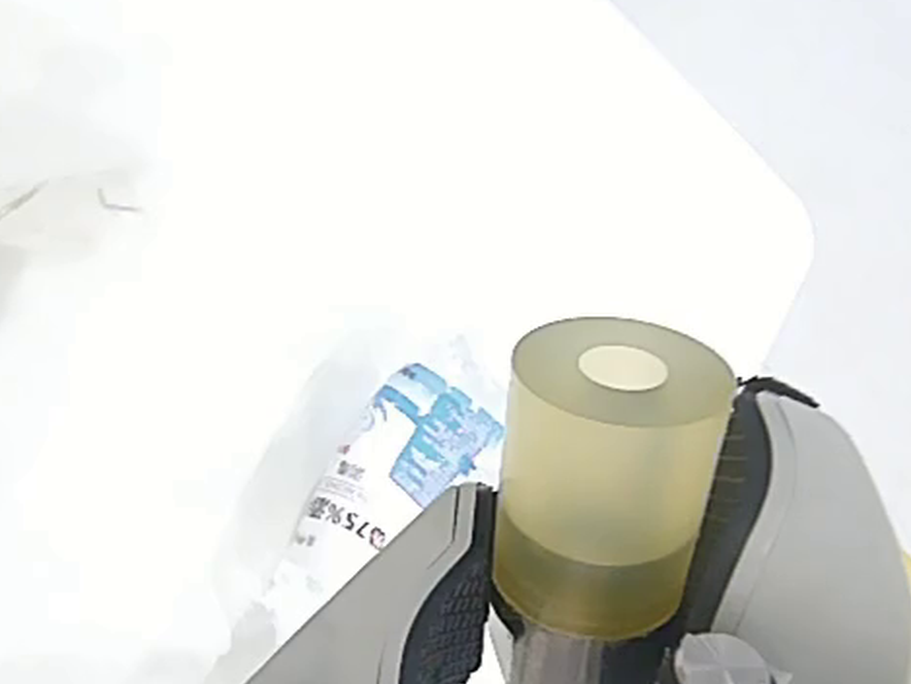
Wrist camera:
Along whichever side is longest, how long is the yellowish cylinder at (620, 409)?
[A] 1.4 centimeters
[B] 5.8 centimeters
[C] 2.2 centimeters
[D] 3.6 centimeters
[D]
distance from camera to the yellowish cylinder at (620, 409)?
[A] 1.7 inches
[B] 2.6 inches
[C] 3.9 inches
[C]
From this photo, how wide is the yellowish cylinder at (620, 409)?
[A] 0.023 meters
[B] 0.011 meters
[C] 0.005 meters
[A]
